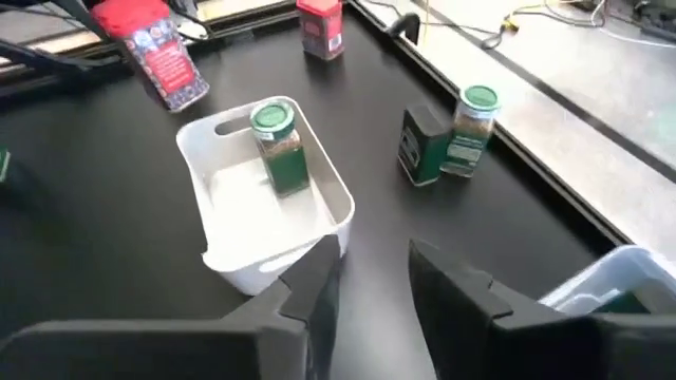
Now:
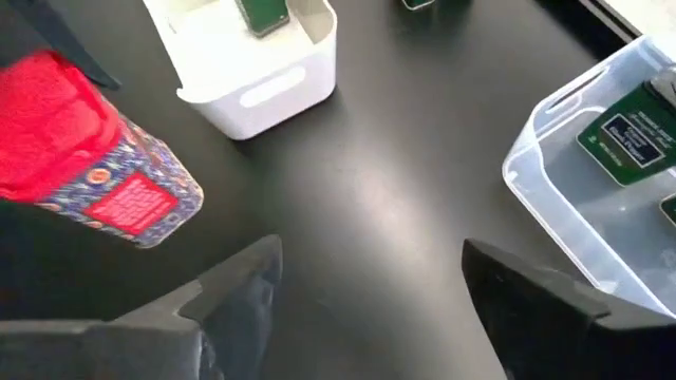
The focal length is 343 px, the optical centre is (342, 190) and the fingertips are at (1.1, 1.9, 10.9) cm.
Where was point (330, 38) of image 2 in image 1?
[347, 219]
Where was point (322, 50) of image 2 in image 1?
[339, 228]
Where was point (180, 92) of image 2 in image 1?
[205, 256]
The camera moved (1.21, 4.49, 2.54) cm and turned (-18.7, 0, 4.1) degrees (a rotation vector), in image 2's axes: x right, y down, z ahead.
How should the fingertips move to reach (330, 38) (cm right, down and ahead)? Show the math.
Same point in image 1: (347, 219)
Lens distortion: small
Corrected for the turn = (347, 219) rotated by (18.7, 0, -4.1) degrees = (345, 105)
Parallax in y = 105 - 38 = 67 px
Pixels from centre = 105 - 190 = -85 px
Depth = (focal length · move down - pixels from centre · move ahead) / parallax = (343 · 4.49 - (-85) · 2.54) / 67 = (1540.07 - (-215.9)) / 67 = 1755.97 / 67 = 26.2 cm
Right of the camera = (x - centre x) · depth / focal length = (330 - 342) · 26.2 / 343 = -0.9 cm
Down from the camera = (y - centre y) · depth / focal length = (38 - 190) · 26.2 / 343 = -11.6 cm
From the fingertips = (right, down, depth) - fingertips = (-0.9, -11.6, 26.2) - (1.1, 1.9, 10.9) = (-2.0, -13.5, 15.3) cm
Is that point where the fingertips would close? no
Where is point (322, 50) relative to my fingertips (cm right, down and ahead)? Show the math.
Same point in image 1: (339, 228)
Lens distortion: small
Corrected for the turn = (339, 228) rotated by (18.7, 0, -4.1) degrees = (338, 115)
Parallax in y = 115 - 50 = 65 px
Pixels from centre = 115 - 190 = -75 px
Depth = (focal length · move down - pixels from centre · move ahead) / parallax = (343 · 4.49 - (-75) · 2.54) / 65 = (1540.07 - (-190.5)) / 65 = 1730.57 / 65 = 26.6 cm
Right of the camera ≈ -1.5 cm
Down from the camera ≈ -11.0 cm
From the fingertips = (right, down, depth) - fingertips = (-1.5, -11.0, 26.6) - (1.1, 1.9, 10.9) = (-2.6, -12.9, 15.7) cm
Is that point where the fingertips would close? no
